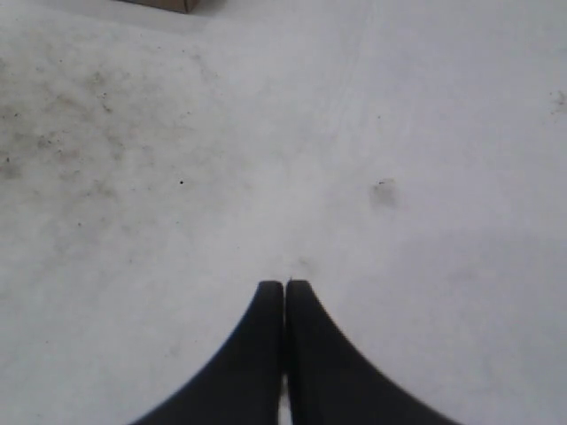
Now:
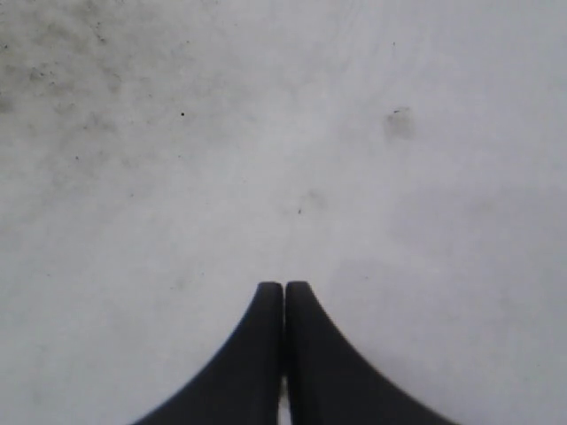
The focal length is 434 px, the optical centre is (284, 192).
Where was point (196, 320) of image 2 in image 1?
hidden
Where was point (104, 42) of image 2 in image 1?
[109, 111]
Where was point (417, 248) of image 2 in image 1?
[403, 316]
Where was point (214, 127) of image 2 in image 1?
[211, 195]
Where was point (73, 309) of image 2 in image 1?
[70, 376]
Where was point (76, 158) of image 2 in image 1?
[79, 223]
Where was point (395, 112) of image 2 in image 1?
[380, 183]
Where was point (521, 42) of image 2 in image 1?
[495, 119]
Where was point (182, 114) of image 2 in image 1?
[181, 182]
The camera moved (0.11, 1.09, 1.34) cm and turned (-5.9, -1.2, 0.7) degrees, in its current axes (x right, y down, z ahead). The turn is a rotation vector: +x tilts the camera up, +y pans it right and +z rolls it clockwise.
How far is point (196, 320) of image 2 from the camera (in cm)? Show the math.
Match in image 1: hidden, so can't triangulate
Depth by eye ≈ 17.3 cm
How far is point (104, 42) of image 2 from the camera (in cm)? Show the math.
Match in image 1: (109, 111)
Lens distortion: small
With the camera's turn undone = (109, 111) rotated by (5.9, 1.2, -0.7) degrees = (114, 67)
Parallax in y = 67 - 42 = 25 px
Pixels from centre = 67 - 192 = -125 px
Depth = (focal length * move down - pixels from centre * move ahead) / parallax = (434 * 1.09 - (-125) * 1.34) / 25 = (473.06 - (-167.5)) / 25 = 640.56 / 25 = 25.6 cm
